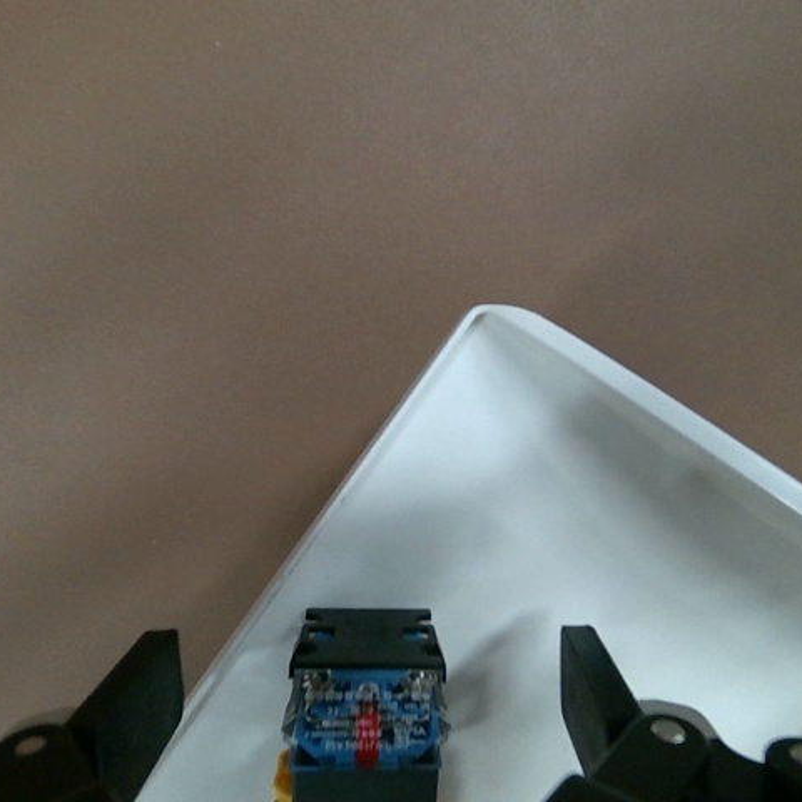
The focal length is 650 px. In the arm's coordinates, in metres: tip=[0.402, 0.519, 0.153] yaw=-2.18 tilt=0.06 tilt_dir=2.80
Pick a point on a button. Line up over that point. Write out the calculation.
Button: at (368, 710)
Where the gripper would land: (370, 639)
Error right in the image ≈ 0.000 m
Error up in the image ≈ -0.004 m
Image right, in the arm's axes = (cos(yaw), sin(yaw)) = (cos(-2.18), sin(-2.18)) = (-0.572, -0.820)
Image up, in the arm's axes = (-sin(yaw), cos(yaw)) = (0.820, -0.572)
Move = error right × image right + error up × image up = 0.000 × (-0.572, -0.820) + (-0.004) × (0.820, -0.572) = (-0.003, 0.002) m
Goal = tip + move = (0.402, 0.519) + (-0.003, 0.002) = (0.399, 0.521) m
Length of the move = √((-0.003)² + 0.002²) = 0.004 m
Already lined up (within 0.02 m)? 0.004 < 0.02, so yes
